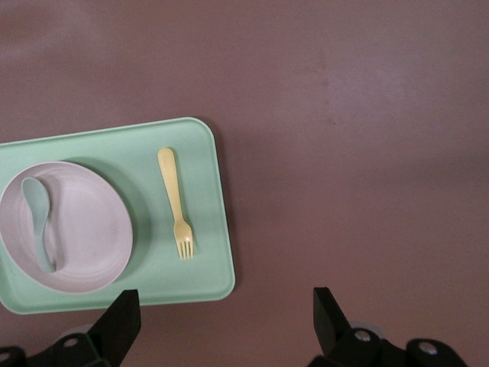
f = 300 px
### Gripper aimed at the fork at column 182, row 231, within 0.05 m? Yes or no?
no

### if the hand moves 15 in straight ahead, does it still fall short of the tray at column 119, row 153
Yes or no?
no

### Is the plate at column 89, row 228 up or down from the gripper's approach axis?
down

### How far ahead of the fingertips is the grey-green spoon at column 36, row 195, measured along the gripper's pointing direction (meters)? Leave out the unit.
0.258

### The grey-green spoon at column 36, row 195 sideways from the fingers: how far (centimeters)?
left by 28.5

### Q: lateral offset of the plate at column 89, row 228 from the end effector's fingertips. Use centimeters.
left by 22.0

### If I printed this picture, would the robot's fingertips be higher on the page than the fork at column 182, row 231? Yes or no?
no

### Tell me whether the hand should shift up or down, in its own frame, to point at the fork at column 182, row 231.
down

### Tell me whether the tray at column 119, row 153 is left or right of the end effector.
left

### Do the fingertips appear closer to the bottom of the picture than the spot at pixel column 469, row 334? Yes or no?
no

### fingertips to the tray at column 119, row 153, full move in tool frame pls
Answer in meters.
left by 0.163, then up by 0.074, then forward by 0.256

